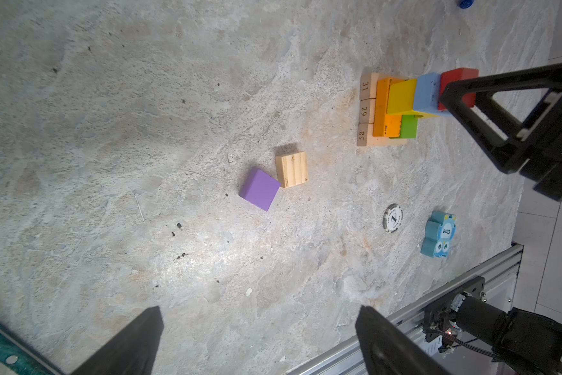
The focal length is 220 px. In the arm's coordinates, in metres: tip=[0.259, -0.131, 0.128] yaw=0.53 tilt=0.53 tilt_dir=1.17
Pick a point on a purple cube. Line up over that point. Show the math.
Purple cube: pixel (260, 186)
Spot straight below the gripper: (201, 232)
Gap right in the picture ≈ 0.053 m
Gap up in the picture ≈ 0.039 m
Picture right, in the arm's axes = (cos(yaw), sin(yaw)) = (cos(0.53), sin(0.53)) = (0.863, 0.506)
Picture up, in the arm's axes = (-sin(yaw), cos(yaw)) = (-0.506, 0.863)
Move = gap right × picture right + gap up × picture up = 0.053 × (0.863, 0.506) + 0.039 × (-0.506, 0.863) = (0.026, 0.060) m
New position = tip + move = (0.259, -0.131) + (0.026, 0.060) = (0.285, -0.071) m
Distance to move = √(0.026² + 0.060²) = 0.065 m
Lined up already (within 0.02 m)? 0.065 ≥ 0.02, so no
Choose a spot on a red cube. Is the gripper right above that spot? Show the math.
Red cube: pixel (460, 73)
Spot straight below the gripper: (201, 232)
Gap right in the picture ≈ 0.203 m
Gap up in the picture ≈ 0.130 m
Picture right, in the arm's axes = (cos(yaw), sin(yaw)) = (cos(0.53), sin(0.53)) = (0.863, 0.506)
Picture up, in the arm's axes = (-sin(yaw), cos(yaw)) = (-0.506, 0.863)
Move = gap right × picture right + gap up × picture up = 0.203 × (0.863, 0.506) + 0.130 × (-0.506, 0.863) = (0.109, 0.215) m
New position = tip + move = (0.259, -0.131) + (0.109, 0.215) = (0.368, 0.084) m
Distance to move = √(0.109² + 0.215²) = 0.241 m
Lined up (within 0.02 m)? 0.241 ≥ 0.02, so no
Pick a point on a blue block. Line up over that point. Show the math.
Blue block: pixel (428, 81)
Spot straight below the gripper: (201, 232)
Gap right in the picture ≈ 0.195 m
Gap up in the picture ≈ 0.128 m
Picture right, in the arm's axes = (cos(yaw), sin(yaw)) = (cos(0.53), sin(0.53)) = (0.863, 0.506)
Picture up, in the arm's axes = (-sin(yaw), cos(yaw)) = (-0.506, 0.863)
Move = gap right × picture right + gap up × picture up = 0.195 × (0.863, 0.506) + 0.128 × (-0.506, 0.863) = (0.104, 0.209) m
New position = tip + move = (0.259, -0.131) + (0.104, 0.209) = (0.363, 0.078) m
Distance to move = √(0.104² + 0.209²) = 0.233 m
Lined up already (within 0.02 m)? 0.233 ≥ 0.02, so no
